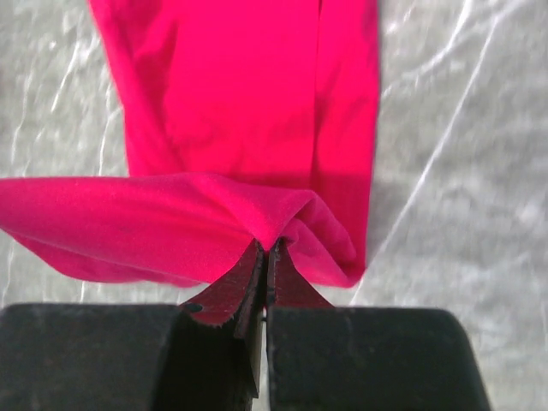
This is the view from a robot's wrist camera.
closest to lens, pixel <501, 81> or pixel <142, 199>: Pixel <142, 199>
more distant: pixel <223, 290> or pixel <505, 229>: Pixel <505, 229>
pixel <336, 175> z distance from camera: 252 mm
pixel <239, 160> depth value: 275 mm
